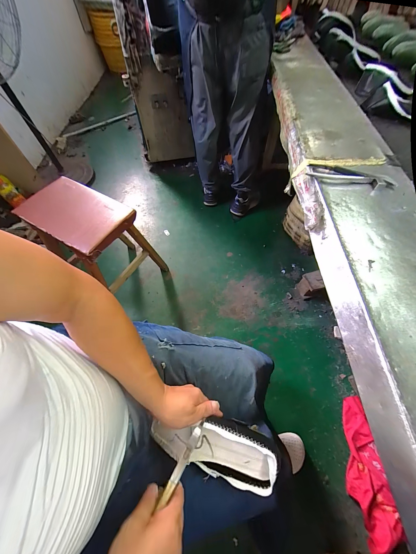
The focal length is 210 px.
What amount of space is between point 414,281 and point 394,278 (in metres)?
0.032

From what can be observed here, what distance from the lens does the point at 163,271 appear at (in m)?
1.152

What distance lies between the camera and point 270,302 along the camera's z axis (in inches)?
42.92

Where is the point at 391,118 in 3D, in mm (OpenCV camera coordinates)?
(641, -552, 722)

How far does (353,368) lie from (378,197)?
1.344 ft

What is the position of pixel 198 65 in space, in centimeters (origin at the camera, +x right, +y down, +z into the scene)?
(-4.4, -99.3, 97.0)

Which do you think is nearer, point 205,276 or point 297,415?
point 297,415

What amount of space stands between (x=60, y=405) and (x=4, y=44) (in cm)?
171.4

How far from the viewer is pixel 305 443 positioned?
804mm

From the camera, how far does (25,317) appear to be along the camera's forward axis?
0.239 m

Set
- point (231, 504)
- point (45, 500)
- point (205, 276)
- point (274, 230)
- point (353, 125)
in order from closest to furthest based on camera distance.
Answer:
point (45, 500)
point (231, 504)
point (353, 125)
point (205, 276)
point (274, 230)

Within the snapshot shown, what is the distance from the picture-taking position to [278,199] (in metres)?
1.451

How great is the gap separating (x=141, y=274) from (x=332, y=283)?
0.981 m

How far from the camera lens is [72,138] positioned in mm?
1917

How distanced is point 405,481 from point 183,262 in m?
1.090

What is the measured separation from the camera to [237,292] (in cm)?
111.5

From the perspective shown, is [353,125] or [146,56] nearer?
[353,125]

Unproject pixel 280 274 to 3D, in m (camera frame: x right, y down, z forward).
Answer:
(0.413, -0.012, 1.179)

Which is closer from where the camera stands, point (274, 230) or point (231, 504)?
point (231, 504)

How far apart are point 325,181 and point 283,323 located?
713 millimetres

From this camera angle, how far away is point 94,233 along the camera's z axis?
664 millimetres

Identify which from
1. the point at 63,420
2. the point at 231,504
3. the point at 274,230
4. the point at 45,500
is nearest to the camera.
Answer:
the point at 45,500

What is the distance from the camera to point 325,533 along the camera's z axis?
673mm
